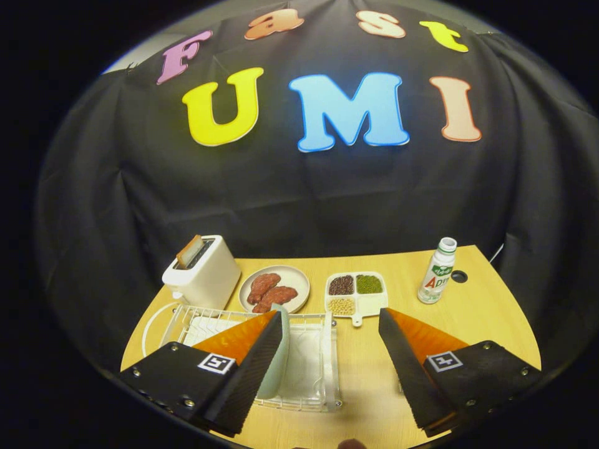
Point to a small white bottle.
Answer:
[438,270]

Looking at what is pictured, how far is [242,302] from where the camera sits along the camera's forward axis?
503 mm

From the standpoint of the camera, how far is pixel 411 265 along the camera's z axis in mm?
550

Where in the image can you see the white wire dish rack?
[330, 366]

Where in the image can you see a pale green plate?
(278, 365)

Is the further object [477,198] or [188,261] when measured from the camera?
[477,198]

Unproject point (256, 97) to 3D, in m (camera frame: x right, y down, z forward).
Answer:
(-0.161, -0.471, 0.535)

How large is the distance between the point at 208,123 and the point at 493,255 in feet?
4.40

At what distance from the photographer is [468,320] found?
1.008 ft

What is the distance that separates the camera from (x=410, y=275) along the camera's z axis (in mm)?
512

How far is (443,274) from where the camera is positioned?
338 mm

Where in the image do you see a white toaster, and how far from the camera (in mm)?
(203, 274), 456 mm

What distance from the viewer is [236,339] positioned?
10.2cm

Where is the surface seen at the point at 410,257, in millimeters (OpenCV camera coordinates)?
(358, 122, 589)

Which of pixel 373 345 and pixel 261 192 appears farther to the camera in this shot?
pixel 261 192

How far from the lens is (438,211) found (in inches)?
24.36

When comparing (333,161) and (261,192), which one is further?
(261,192)

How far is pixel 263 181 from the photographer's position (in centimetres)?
67.0

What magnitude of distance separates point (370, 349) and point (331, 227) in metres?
0.48

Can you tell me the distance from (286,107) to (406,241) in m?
0.69

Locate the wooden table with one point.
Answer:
[365,386]

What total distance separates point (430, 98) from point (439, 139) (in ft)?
0.56
